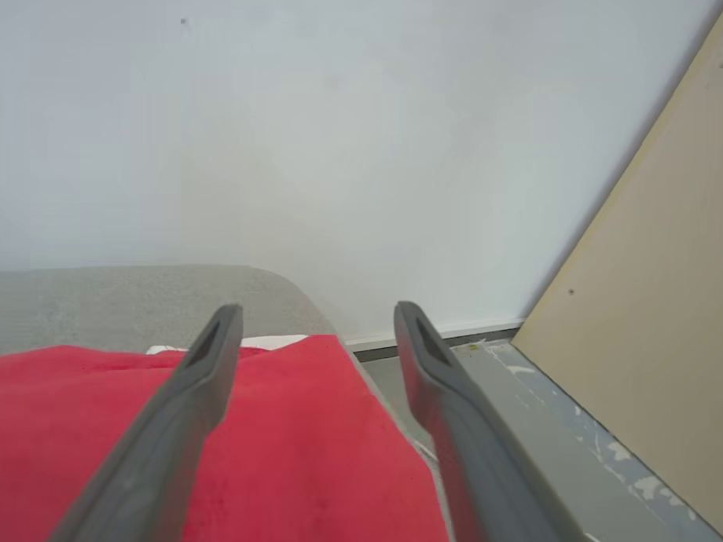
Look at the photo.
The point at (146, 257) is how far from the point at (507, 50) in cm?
55.9 centimeters
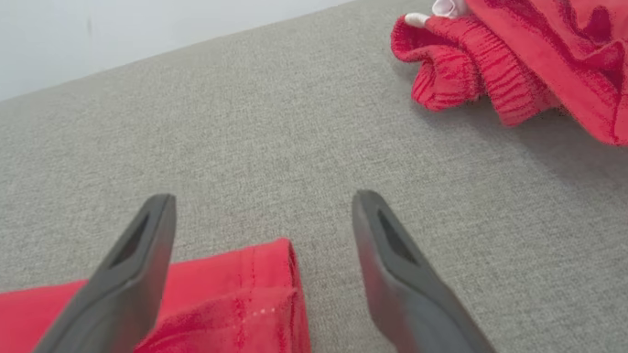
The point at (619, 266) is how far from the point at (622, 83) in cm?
6.2 centimeters
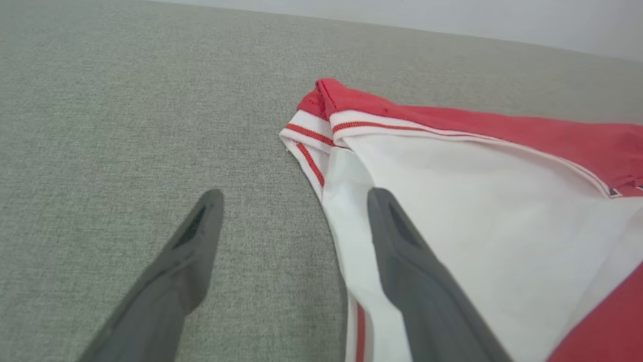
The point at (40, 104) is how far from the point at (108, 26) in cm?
13.0 centimeters
